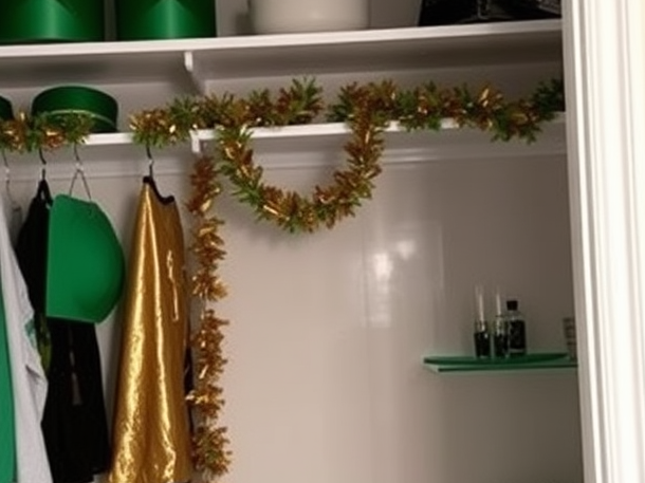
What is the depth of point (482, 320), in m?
2.842
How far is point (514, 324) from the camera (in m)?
2.818
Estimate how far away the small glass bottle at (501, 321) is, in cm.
282.6
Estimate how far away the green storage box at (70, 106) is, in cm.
271.7
